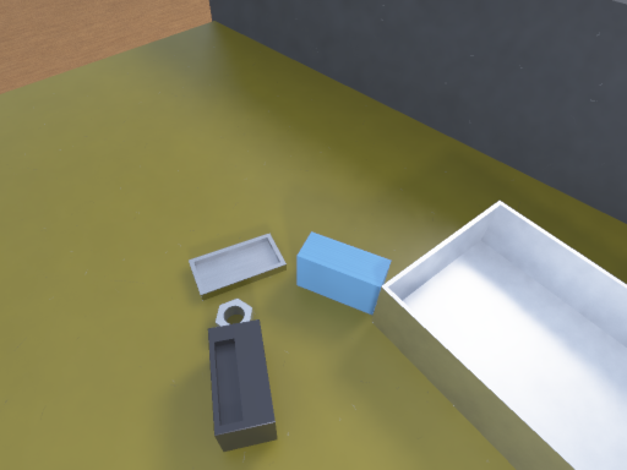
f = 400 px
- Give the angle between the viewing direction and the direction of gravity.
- Roughly 41 deg.
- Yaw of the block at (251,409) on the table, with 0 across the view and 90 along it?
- Roughly 77 deg.
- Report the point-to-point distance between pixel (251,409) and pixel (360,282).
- Roughly 18 centimetres.
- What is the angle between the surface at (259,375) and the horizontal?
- Roughly 0 deg.
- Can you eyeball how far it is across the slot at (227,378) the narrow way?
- Roughly 2 centimetres.
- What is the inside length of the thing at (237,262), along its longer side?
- Roughly 10 centimetres.
